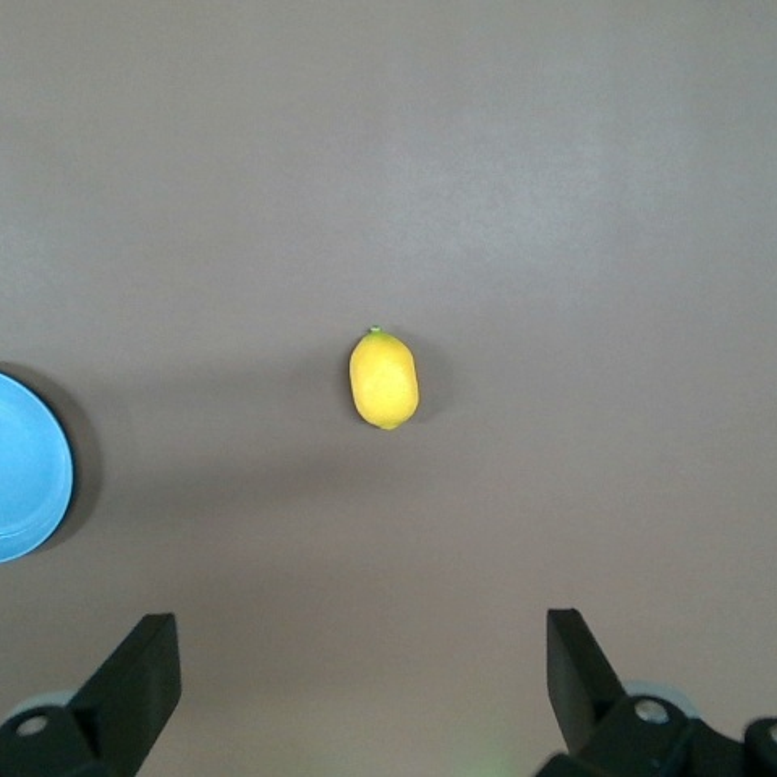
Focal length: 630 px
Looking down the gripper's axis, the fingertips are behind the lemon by 38.1 cm.
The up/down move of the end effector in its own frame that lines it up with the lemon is 1.7 cm up.
